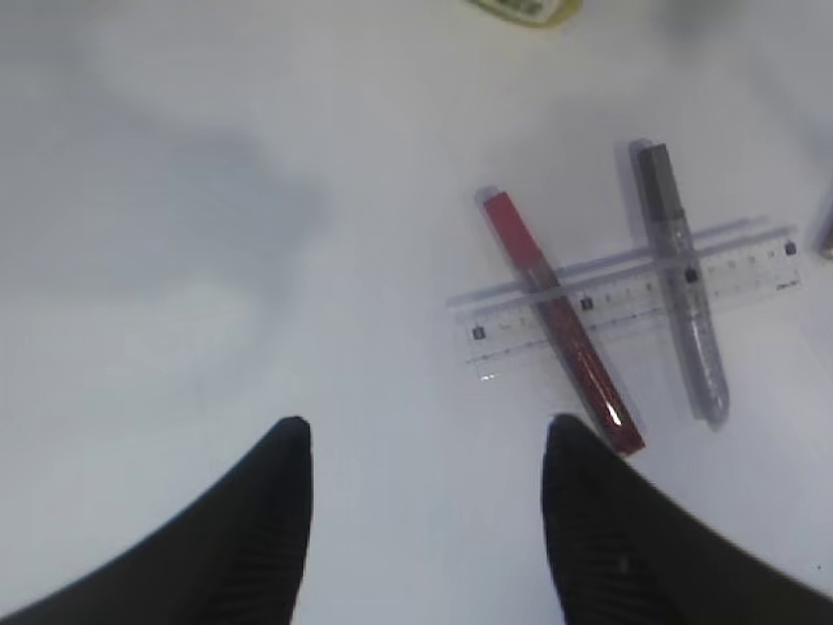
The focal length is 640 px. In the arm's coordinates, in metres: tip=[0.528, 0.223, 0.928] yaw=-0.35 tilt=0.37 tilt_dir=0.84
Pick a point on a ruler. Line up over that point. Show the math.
Ruler: at (747, 257)
Spot straight below the gripper: (372, 353)
Offset right in the picture ≈ 0.174 m
Offset up in the picture ≈ 0.043 m
Picture right, in the arm's axes = (cos(yaw), sin(yaw)) = (cos(-0.35), sin(-0.35)) = (0.939, -0.343)
Picture up, in the arm's axes = (-sin(yaw), cos(yaw)) = (0.343, 0.939)
Move = offset right × picture right + offset up × picture up = 0.174 × (0.939, -0.343) + 0.043 × (0.343, 0.939) = (0.178, -0.019) m
New position = tip + move = (0.528, 0.223) + (0.178, -0.019) = (0.706, 0.204) m
Length of the move = √(0.178² + (-0.019)²) = 0.179 m
Already lined up (within 0.02 m)? 0.179 ≥ 0.02, so no
